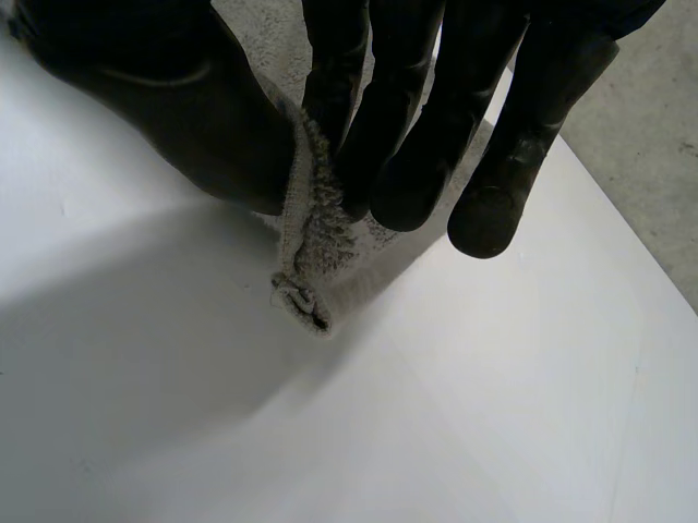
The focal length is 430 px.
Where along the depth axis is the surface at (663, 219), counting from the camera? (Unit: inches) 23.1
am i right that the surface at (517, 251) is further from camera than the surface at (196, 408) Yep
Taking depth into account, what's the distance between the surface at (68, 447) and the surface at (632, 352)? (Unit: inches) 17.2
